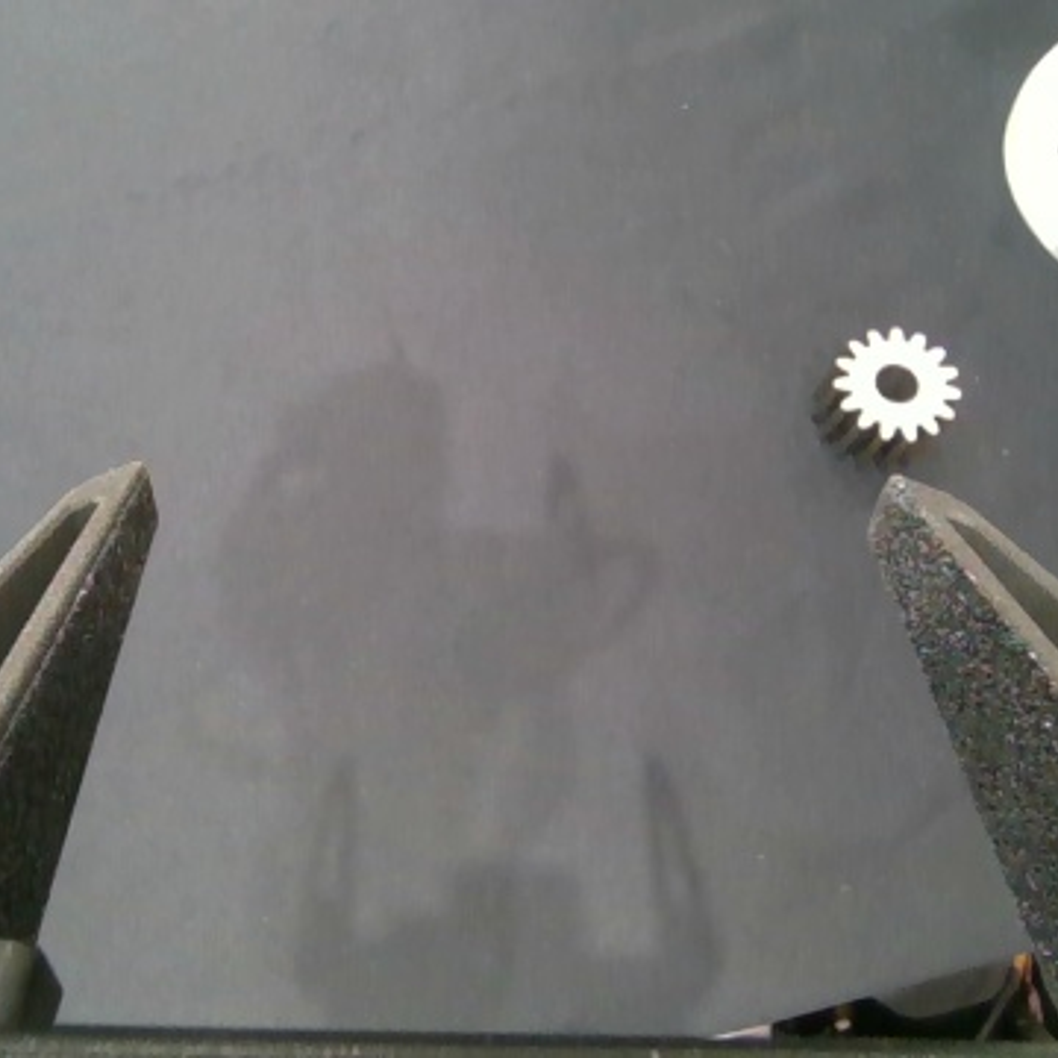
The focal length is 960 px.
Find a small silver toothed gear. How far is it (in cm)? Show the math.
Position in the image: (889, 395)
Endpoints: (836, 362), (938, 431)
Span in pixels = sqrt((938 - 836)^2 + (431 - 362)^2) = 123 px
Physical span ≈ 4.1 cm
Distance = focal length * physical span / span in pixels = 960 * 4.1 / 123 = 32.0 cm
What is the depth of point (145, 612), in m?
0.340
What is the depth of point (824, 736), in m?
0.318
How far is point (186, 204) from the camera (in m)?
0.388
